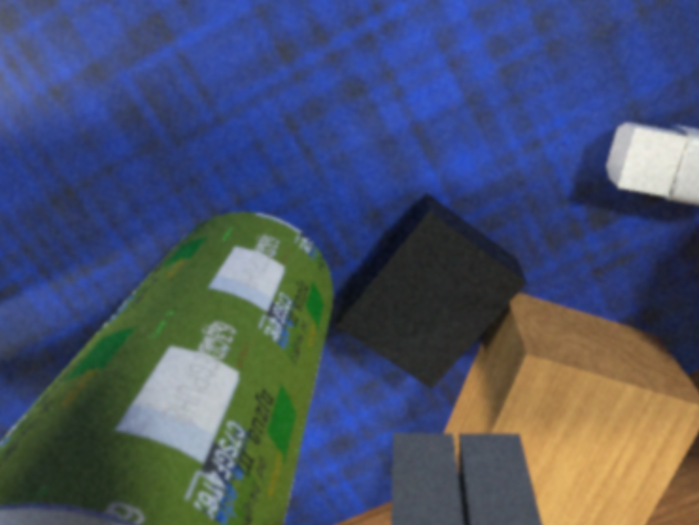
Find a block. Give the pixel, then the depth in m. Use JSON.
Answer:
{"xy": [429, 291], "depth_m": 0.198}

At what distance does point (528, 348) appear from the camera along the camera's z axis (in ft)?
0.594

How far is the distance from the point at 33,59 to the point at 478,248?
14.0 centimetres

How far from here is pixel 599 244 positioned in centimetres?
20.9

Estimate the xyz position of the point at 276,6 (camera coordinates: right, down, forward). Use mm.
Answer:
(-20, -72, 190)

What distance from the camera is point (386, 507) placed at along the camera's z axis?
254 mm

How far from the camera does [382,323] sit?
203mm

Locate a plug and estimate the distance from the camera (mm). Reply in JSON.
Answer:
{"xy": [686, 165], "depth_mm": 180}

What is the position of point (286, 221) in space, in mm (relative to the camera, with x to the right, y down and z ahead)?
(-19, -13, 209)

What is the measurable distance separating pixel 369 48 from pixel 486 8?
0.114ft

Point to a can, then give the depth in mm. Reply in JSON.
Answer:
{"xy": [133, 486], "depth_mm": 99}

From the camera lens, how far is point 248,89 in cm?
19.9

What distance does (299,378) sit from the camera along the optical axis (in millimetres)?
155

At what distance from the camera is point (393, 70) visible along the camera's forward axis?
194 millimetres

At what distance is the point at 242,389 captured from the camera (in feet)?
0.428
